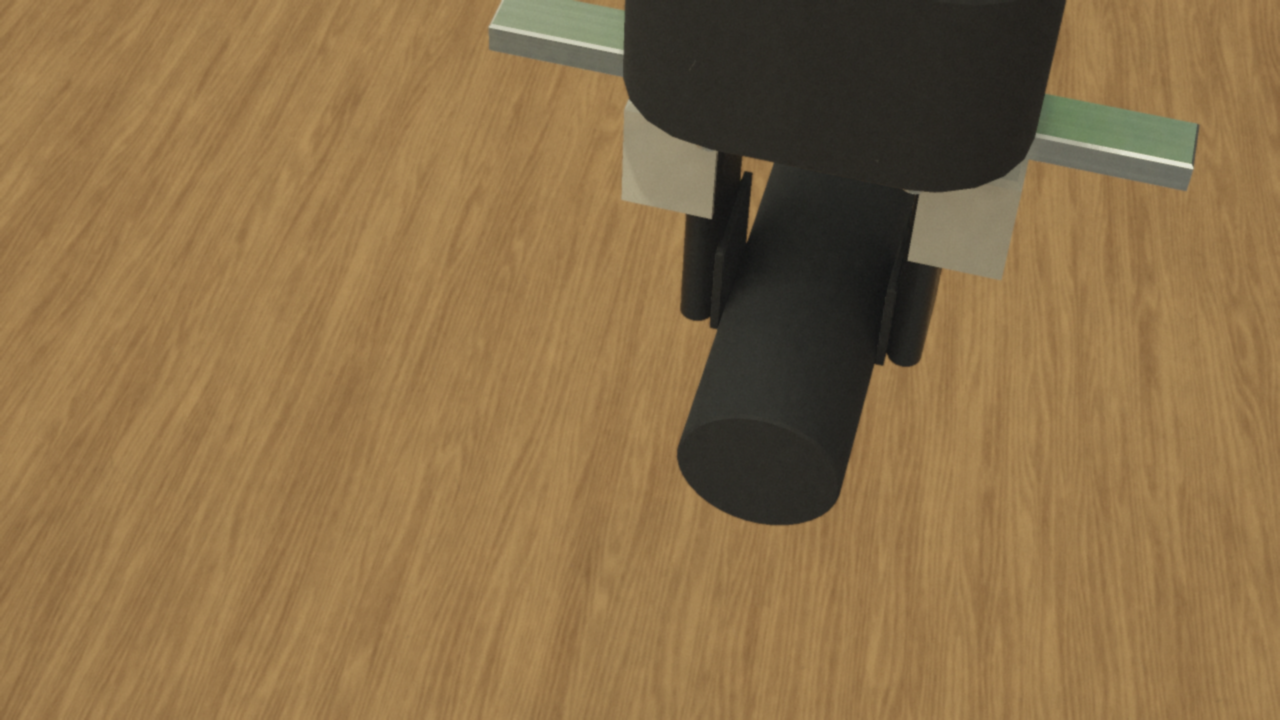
Operator: what is distance of the cylinder near (794,349) to the camera
Robot: 0.36 meters
Operator: what is distance of the point at (932,534) to the camera
Robot: 1.96 meters
Operator: what is distance of the point at (227,318) to the camera
Robot: 2.28 meters
Operator: what is distance of the point at (794,534) to the camera
Robot: 1.97 meters
Operator: what is distance of the point at (263,364) to the camera
Robot: 2.21 meters
Operator: what is distance of the point at (762,527) to the camera
Robot: 1.98 meters
Operator: Could you check if the point at (873,214) is closer to the camera than 0.17 meters?
Robot: Nope
